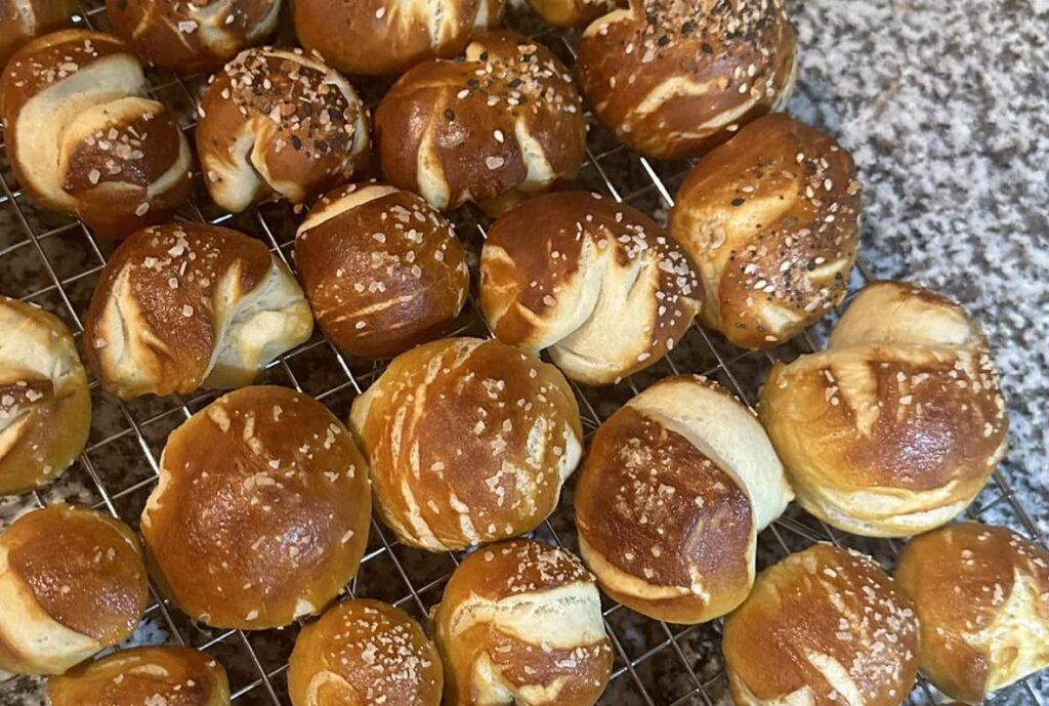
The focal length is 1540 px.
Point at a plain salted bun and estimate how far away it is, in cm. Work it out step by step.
Pixel: (678, 501)
Edges: (659, 619), (699, 378)
Apparent size = √((699 - 659)² + (619 - 378)²) = 244 px
True size ≈ 7.2 cm
Distance = focal length · true size / apparent size = 1540 · 7.2 / 244 = 45.4 cm
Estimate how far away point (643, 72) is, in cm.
48.2
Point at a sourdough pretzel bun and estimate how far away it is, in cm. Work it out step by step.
Pixel: (889, 414)
Edges: (833, 524), (949, 301)
Apparent size = √((949 - 833)² + (524 - 301)²) = 251 px
True size ≈ 7.6 cm
Distance = focal length · true size / apparent size = 1540 · 7.6 / 251 = 46.6 cm
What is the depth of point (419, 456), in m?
0.445
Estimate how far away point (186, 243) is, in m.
0.445
